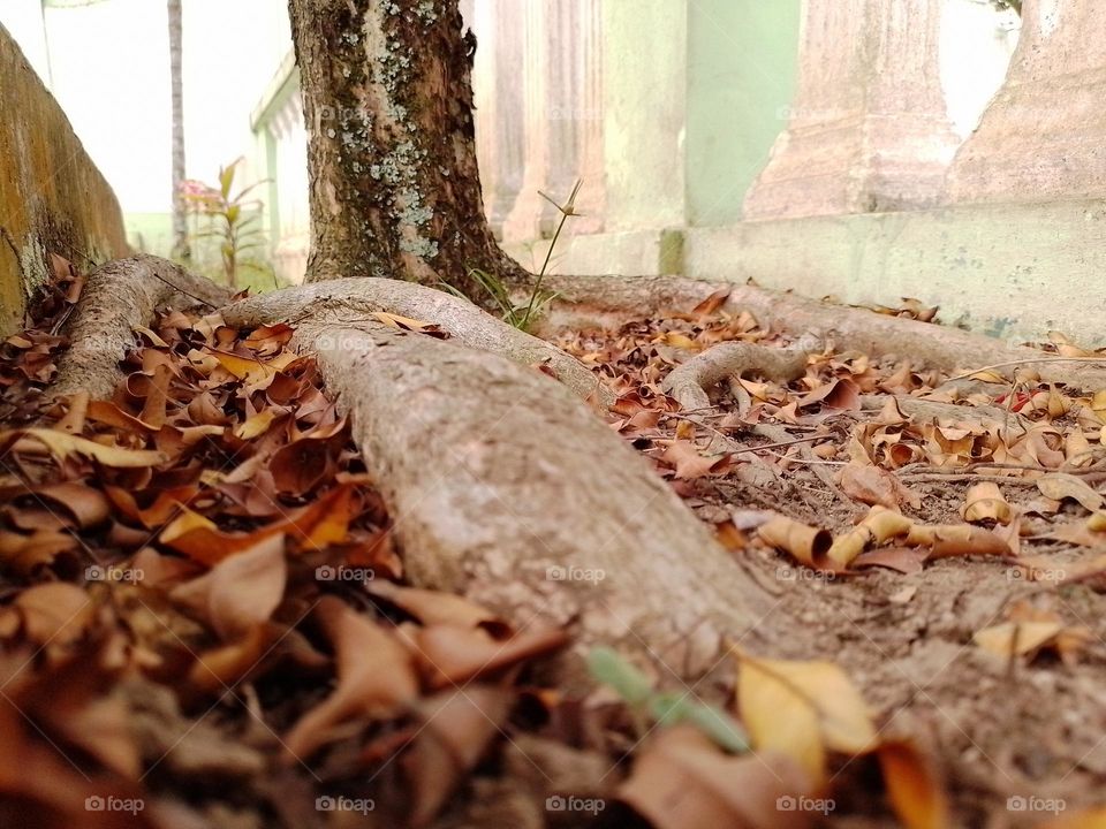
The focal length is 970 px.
I'd like the distance from the camera to pixel (422, 194). Report lengths in cm.
Answer: About 112.5 centimetres.
Which lies at the greater depth: the curved root seen at (419, 309) or the dry fallen leaf seen at (356, 676)?
Answer: The curved root.
So how far is the dry fallen leaf seen at (356, 676) from the green plant sprout seen at (664, 701) in cm?
Answer: About 11.1 centimetres.
How much distance separates the camera from pixel (1029, 266) in cm?
Answer: About 111.0 centimetres.
I want the one farther from the camera, the curled dry leaf seen at (293, 526) or pixel (930, 340).
Answer: Pixel (930, 340).
